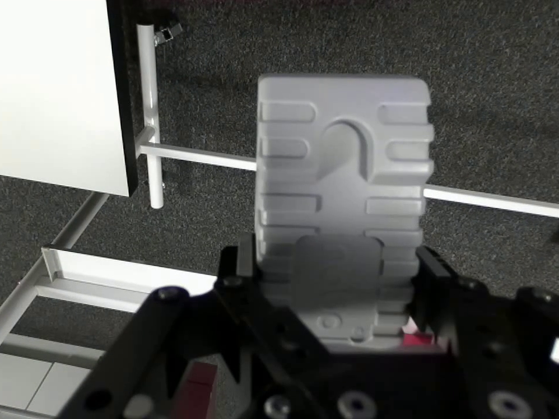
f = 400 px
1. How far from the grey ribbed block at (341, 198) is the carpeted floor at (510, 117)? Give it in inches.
Around 45.2 inches.
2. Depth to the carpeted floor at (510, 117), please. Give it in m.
Around 1.098 metres.
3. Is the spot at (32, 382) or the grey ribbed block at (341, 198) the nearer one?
The grey ribbed block at (341, 198).
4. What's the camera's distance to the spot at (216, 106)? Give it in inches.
Around 44.9 inches.
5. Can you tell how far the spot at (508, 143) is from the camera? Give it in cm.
Around 114.4 centimetres.
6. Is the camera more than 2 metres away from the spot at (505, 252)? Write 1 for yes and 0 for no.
0
